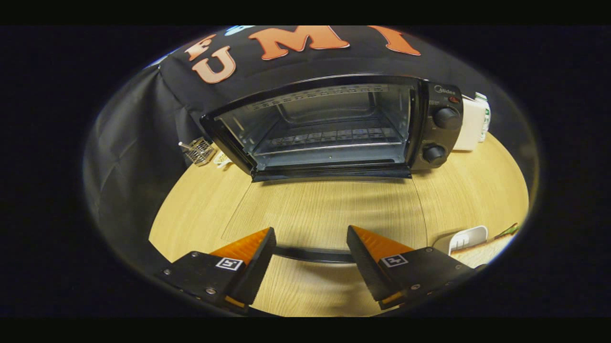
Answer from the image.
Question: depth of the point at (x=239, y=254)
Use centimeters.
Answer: 9.2 centimetres

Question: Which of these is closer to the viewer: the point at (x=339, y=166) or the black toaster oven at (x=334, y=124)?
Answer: the point at (x=339, y=166)

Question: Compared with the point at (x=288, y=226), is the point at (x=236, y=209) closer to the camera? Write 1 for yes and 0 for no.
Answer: 0

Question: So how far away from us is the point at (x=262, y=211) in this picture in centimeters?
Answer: 27.0 centimetres

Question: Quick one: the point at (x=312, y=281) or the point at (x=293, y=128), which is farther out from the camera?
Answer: the point at (x=293, y=128)

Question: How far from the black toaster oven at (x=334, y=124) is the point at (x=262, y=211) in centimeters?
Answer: 27.7 centimetres

